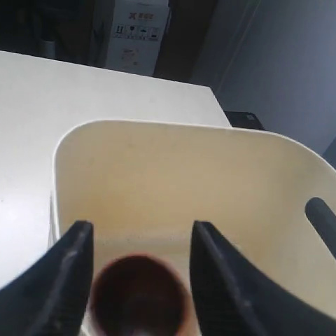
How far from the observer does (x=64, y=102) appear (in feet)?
1.61

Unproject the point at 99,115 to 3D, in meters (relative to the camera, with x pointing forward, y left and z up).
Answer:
(0.492, 0.100, 0.076)

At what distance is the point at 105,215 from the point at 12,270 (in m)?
0.09

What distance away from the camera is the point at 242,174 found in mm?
347

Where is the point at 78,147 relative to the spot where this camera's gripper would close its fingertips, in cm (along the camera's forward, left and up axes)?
(12.2, 5.6, 4.2)

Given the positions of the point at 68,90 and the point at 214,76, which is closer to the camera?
the point at 68,90

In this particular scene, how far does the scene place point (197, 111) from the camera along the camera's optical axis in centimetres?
59.0

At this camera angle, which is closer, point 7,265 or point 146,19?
point 7,265

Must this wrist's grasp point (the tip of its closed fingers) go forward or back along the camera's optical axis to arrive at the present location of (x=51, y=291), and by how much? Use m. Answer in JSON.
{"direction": "back", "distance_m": 0.047}

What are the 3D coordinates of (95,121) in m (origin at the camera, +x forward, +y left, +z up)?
(0.246, 0.052, 0.034)

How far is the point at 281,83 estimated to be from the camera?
1048mm

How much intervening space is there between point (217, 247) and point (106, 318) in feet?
0.75

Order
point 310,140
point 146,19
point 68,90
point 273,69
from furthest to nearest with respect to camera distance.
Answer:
point 146,19, point 273,69, point 310,140, point 68,90

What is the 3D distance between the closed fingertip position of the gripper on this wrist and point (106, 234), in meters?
0.23

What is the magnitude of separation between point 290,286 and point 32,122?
35.0cm

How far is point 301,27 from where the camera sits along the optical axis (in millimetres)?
987

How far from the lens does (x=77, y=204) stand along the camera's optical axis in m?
0.28

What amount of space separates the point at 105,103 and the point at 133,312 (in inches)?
12.49

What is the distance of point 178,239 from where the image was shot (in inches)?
14.87

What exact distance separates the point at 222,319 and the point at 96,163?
201 mm

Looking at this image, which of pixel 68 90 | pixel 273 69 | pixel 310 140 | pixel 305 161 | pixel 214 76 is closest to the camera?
pixel 305 161

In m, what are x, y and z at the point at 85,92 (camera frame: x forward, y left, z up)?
(0.526, 0.128, 0.118)

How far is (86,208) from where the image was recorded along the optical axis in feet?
0.99

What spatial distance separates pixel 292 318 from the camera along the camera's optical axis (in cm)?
6.8

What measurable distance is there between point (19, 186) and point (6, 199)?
0.071ft

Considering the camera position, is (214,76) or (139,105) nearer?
(139,105)

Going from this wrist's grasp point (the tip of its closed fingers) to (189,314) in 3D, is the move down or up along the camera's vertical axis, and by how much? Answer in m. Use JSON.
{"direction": "down", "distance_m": 0.103}
